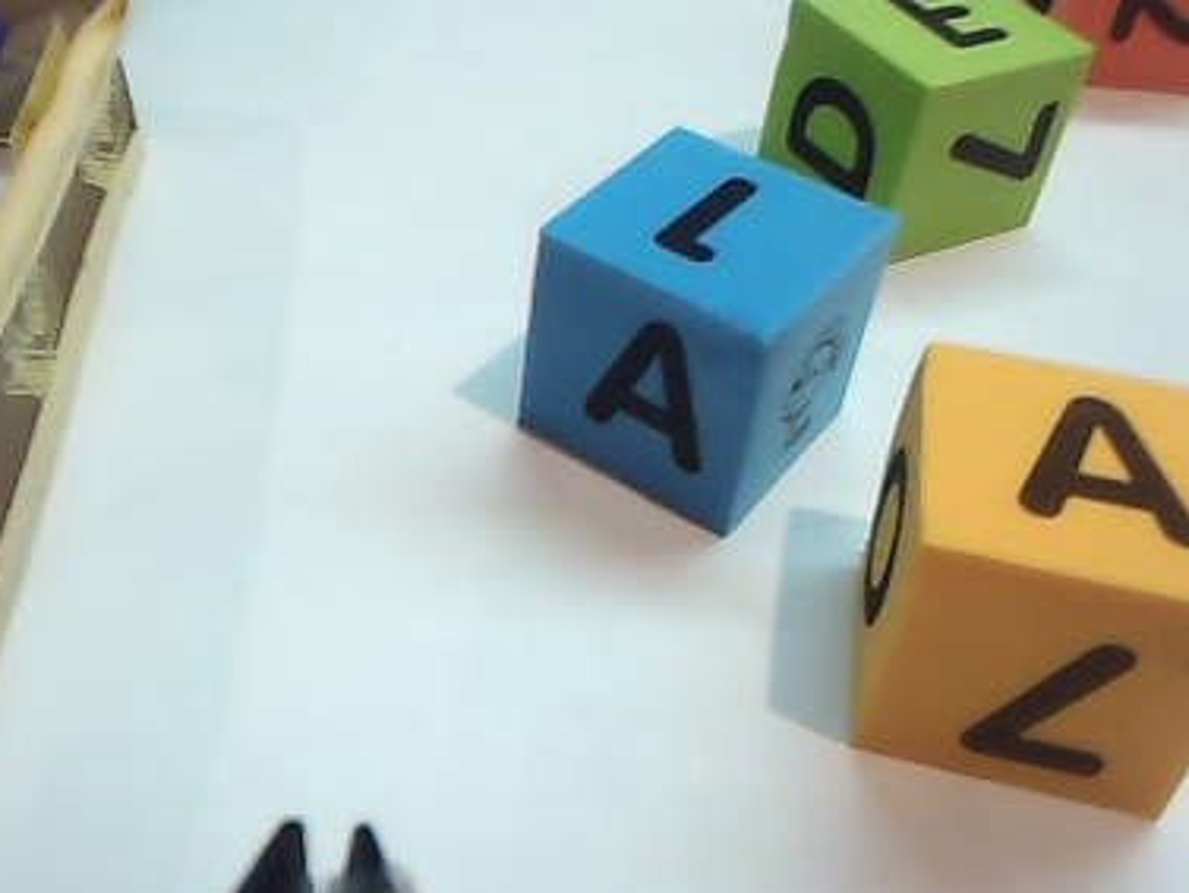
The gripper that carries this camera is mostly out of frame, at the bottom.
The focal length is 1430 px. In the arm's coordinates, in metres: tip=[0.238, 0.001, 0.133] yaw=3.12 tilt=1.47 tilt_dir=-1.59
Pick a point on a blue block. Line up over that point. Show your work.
Blue block: pixel (704, 326)
Where the gripper would land: below the image
Offset right in the image ≈ 0.052 m
Offset up in the image ≈ 0.152 m
Image right, in the arm's axes = (cos(yaw), sin(yaw)) = (cos(3.12), sin(3.12)) = (-1.000, 0.022)
Image up, in the arm's axes = (-sin(yaw), cos(yaw)) = (-0.022, -1.000)
Move = offset right × image right + offset up × image up = 0.052 × (-1.000, 0.022) + 0.152 × (-0.022, -1.000) = (-0.055, -0.151) m
Goal = tip + move = (0.238, 0.001) + (-0.055, -0.151) = (0.183, -0.150) m
Distance to move = √((-0.055)² + (-0.151)²) = 0.161 m
Lined up already (within 0.02 m)? 0.161 ≥ 0.02, so no
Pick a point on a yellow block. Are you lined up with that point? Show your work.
Yellow block: pixel (1051, 569)
Where the gripper would land: below the image
Offset right in the image ≈ 0.095 m
Offset up in the image ≈ 0.095 m
Image right, in the arm's axes = (cos(yaw), sin(yaw)) = (cos(3.12), sin(3.12)) = (-1.000, 0.022)
Image up, in the arm's axes = (-sin(yaw), cos(yaw)) = (-0.022, -1.000)
Move = offset right × image right + offset up × image up = 0.095 × (-1.000, 0.022) + 0.095 × (-0.022, -1.000) = (-0.097, -0.093) m
Goal = tip + move = (0.238, 0.001) + (-0.097, -0.093) = (0.141, -0.092) m
Distance to move = √((-0.097)² + (-0.093)²) = 0.134 m
Lined up (within 0.02 m)? 0.134 ≥ 0.02, so no
